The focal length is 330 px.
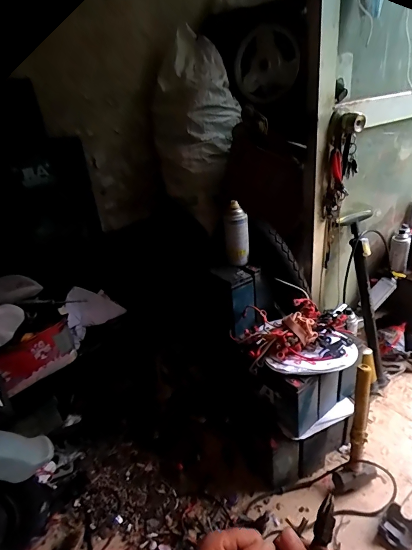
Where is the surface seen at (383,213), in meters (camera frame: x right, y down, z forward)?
(0.665, -0.229, 1.246)

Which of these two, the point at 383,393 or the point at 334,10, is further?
the point at 383,393

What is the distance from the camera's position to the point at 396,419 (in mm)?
1033

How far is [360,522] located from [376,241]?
869mm

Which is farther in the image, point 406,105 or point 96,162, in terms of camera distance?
point 96,162

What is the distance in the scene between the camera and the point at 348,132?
85.2 cm

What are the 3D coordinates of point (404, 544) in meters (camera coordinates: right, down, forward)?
(0.436, 0.592, 0.729)

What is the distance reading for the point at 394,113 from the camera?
1.014 metres

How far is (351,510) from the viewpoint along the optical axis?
32.54 inches

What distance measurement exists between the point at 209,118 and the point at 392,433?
1230mm

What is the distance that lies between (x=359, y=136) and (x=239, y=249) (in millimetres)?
500

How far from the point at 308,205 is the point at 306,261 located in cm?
18.0

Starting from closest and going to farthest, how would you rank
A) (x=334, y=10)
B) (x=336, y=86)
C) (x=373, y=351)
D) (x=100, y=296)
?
(x=334, y=10)
(x=336, y=86)
(x=373, y=351)
(x=100, y=296)

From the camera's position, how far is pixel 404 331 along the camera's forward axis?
1.207 meters

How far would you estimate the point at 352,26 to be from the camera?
84.0cm

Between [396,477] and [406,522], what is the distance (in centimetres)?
12.5

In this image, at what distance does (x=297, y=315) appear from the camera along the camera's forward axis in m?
0.835

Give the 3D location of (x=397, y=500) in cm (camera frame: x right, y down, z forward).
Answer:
(47.7, 55.9, 82.4)

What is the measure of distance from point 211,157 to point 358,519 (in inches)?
47.32

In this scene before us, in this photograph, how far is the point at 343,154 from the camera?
90.9 centimetres

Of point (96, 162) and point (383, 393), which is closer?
point (383, 393)

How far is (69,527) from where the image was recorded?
85.8cm

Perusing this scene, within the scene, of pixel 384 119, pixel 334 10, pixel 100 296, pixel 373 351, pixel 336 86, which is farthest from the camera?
pixel 100 296
